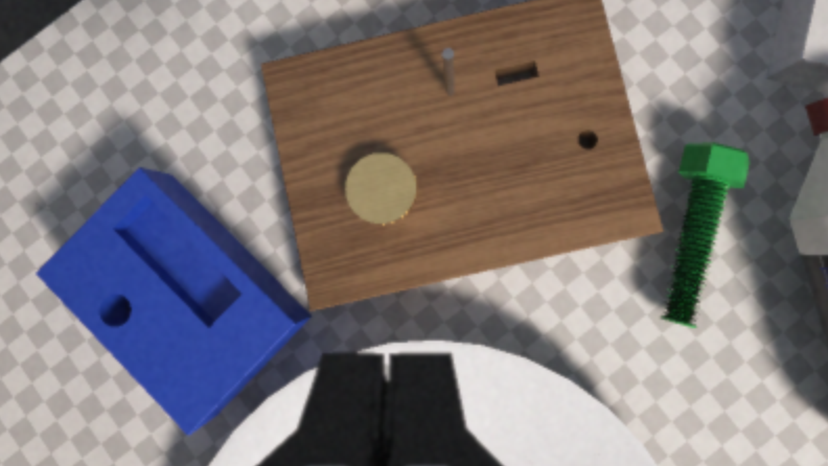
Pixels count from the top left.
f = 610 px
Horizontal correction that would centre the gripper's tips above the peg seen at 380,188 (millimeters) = 54
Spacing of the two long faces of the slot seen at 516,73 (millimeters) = 8
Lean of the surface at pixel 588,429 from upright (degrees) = 64
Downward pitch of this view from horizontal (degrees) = 86
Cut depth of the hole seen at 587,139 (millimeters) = 16
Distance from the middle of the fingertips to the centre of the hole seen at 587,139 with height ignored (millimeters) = 99
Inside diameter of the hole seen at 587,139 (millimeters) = 9
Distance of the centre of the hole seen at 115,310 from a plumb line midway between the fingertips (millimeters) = 132
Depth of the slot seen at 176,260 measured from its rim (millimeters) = 10
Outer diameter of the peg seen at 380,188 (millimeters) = 31
